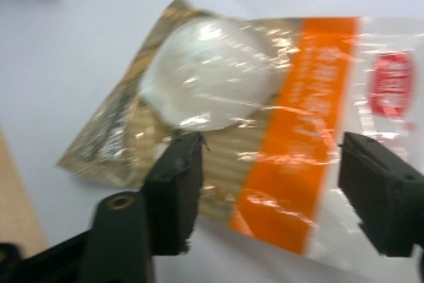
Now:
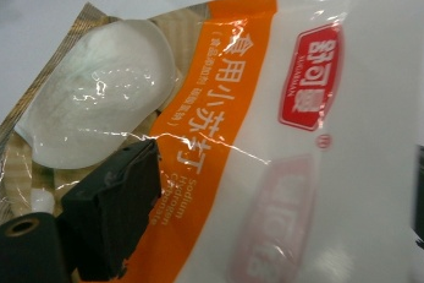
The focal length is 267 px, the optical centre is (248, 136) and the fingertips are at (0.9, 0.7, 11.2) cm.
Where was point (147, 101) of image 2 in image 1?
[259, 86]
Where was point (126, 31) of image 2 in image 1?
[229, 28]
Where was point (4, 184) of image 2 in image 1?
[127, 139]
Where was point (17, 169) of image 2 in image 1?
[139, 128]
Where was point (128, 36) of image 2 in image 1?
[232, 32]
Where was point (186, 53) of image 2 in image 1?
[285, 54]
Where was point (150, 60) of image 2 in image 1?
[257, 55]
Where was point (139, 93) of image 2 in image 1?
[253, 78]
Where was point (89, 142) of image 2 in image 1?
[220, 110]
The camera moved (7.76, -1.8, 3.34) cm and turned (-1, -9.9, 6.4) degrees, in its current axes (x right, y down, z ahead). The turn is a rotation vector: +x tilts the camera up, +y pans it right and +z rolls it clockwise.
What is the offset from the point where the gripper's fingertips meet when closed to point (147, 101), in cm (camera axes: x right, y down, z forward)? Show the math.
In image 1: (259, 86)
Lens distortion: small
Without the rotation = (259, 86) rotated by (1, 9.9, -6.4) degrees = (300, 77)
Shift in x = 300 - 147 = 153 px
Pixels from centre = 300 - 248 = 52 px
Depth = (focal length * move right - pixels from centre * move ahead) / shift = (267 * 7.76 - 52 * 3.34) / 153 = (2071.92 - 173.68) / 153 = 1898.24 / 153 = 12.4 cm
Right of the camera = (x - centre x) * depth / focal length = (147 - 248) * 12.4 / 267 = -4.7 cm
Down from the camera = (y - centre y) * depth / focal length = (101 - 136) * 12.4 / 267 = -1.6 cm
Offset = (right, down, depth) - fingertips = (-4.7, -1.6, 12.4) - (0.9, 0.7, 11.2) = (-5.6, -2.3, 1.2) cm
Would the fingertips close on that exact spot? no
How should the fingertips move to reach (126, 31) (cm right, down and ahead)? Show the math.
In image 1: (229, 28)
Lens distortion: small
Without the rotation = (229, 28) rotated by (1, 9.9, -6.4) degrees = (263, 23)
Shift in x = 263 - 126 = 137 px
Pixels from centre = 263 - 248 = 15 px
Depth = (focal length * move right - pixels from centre * move ahead) / shift = (267 * 7.76 - 15 * 3.34) / 137 = (2071.92 - 50.1) / 137 = 2021.82 / 137 = 14.8 cm
Right of the camera = (x - centre x) * depth / focal length = (126 - 248) * 14.8 / 267 = -6.8 cm
Down from the camera = (y - centre y) * depth / focal length = (31 - 136) * 14.8 / 267 = -5.8 cm
Offset = (right, down, depth) - fingertips = (-6.8, -5.8, 14.8) - (0.9, 0.7, 11.2) = (-7.7, -6.5, 3.6) cm
Would the fingertips close on that exact spot? no
